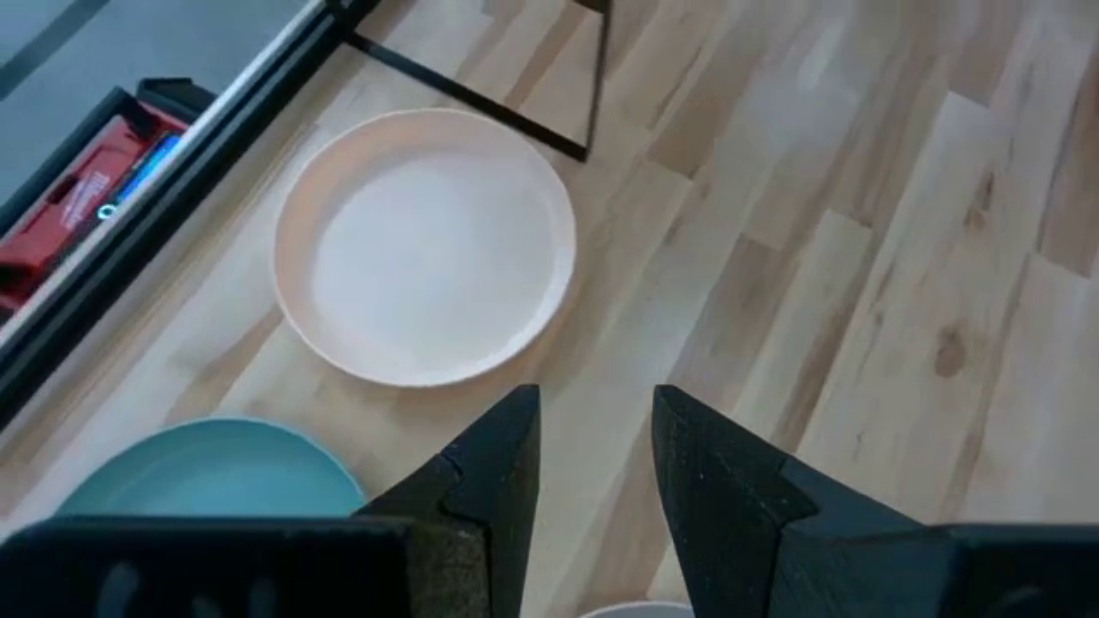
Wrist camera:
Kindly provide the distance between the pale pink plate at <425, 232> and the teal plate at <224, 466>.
7.1 in
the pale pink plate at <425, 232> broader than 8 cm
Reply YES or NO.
YES
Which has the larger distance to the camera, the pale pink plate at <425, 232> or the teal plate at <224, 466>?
the pale pink plate
